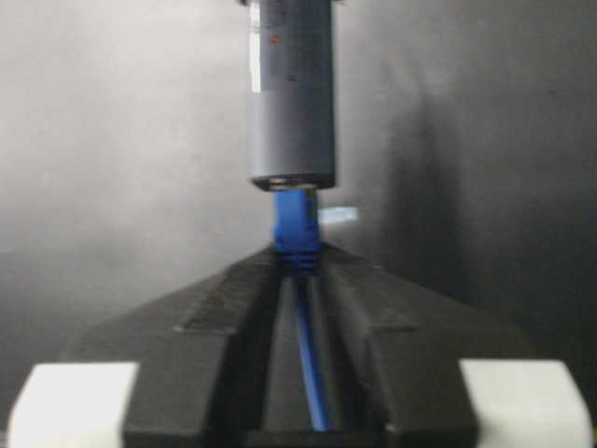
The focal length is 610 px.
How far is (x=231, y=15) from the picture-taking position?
277 mm

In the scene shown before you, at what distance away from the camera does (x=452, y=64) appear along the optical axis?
247 millimetres

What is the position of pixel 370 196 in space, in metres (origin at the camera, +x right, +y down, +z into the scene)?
(0.029, -0.014, 0.235)

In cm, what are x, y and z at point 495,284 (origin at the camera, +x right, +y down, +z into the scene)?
(7.1, 1.8, 21.4)

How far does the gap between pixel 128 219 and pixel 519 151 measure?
0.515ft

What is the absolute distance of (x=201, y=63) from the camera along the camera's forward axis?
0.271m

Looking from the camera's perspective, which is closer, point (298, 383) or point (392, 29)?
point (298, 383)

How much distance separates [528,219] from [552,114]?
0.147ft

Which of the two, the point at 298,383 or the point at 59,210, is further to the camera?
the point at 59,210

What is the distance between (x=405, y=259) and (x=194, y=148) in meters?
0.100

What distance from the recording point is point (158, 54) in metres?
0.277

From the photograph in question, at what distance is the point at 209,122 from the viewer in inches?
10.21

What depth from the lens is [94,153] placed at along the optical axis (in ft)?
0.864

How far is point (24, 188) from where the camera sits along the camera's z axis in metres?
0.262

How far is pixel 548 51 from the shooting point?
242 mm

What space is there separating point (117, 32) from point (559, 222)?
212 mm

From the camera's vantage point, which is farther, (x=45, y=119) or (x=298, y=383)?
(x=45, y=119)

